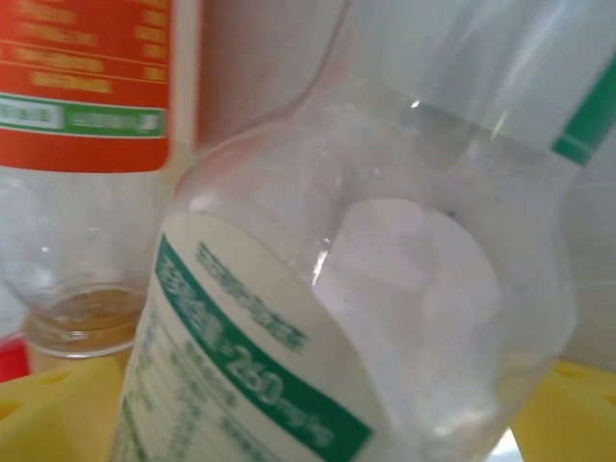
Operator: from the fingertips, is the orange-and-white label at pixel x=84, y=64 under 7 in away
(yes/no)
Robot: yes
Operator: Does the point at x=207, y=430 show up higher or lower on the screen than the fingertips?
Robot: lower
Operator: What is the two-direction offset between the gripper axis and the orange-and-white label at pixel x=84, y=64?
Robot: left: 1.7 in and up: 2.7 in
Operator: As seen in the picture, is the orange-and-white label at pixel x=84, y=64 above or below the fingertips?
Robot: above
